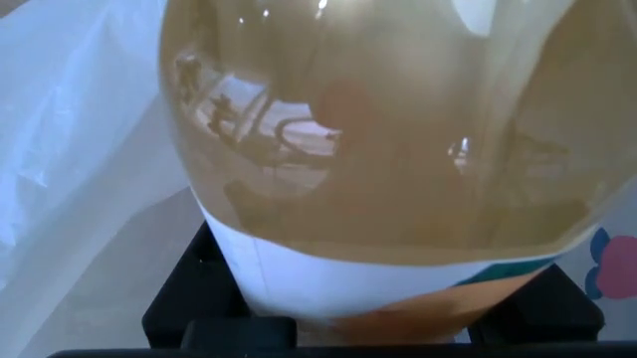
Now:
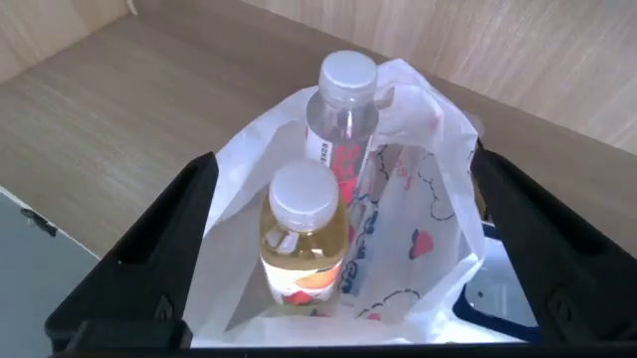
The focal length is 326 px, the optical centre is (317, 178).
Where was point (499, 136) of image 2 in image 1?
out of view
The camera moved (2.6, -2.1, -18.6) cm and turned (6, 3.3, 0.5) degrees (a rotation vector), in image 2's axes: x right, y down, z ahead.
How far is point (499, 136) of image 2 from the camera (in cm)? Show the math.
Same point in image 1: out of view, so can't triangulate
Estimated depth ≈ 43.4 cm
